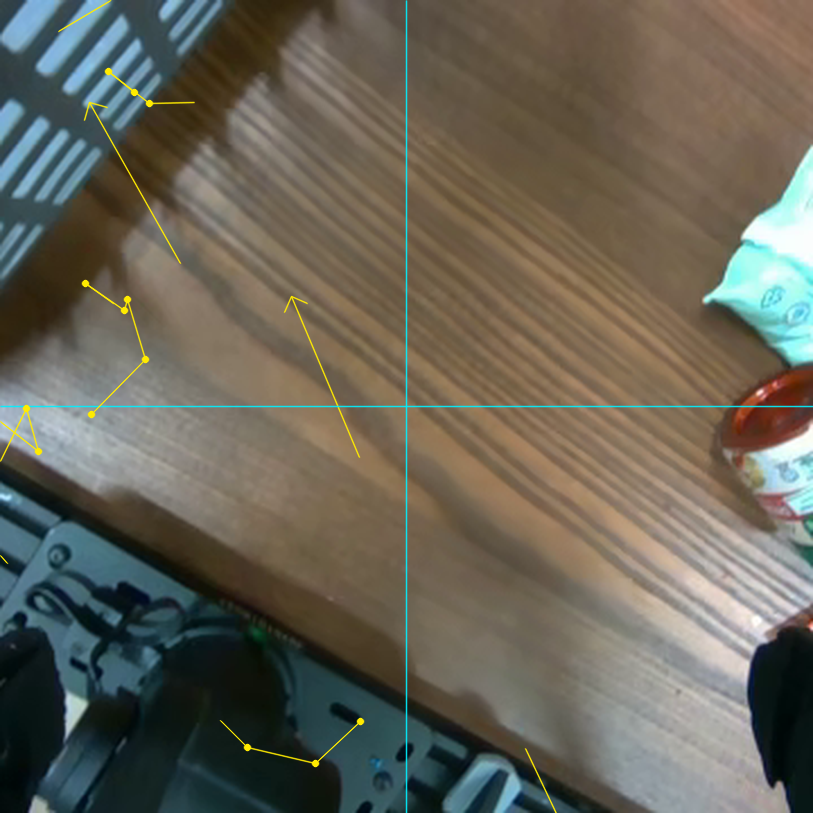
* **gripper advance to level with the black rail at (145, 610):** 7.1 inches
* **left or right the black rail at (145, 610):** left
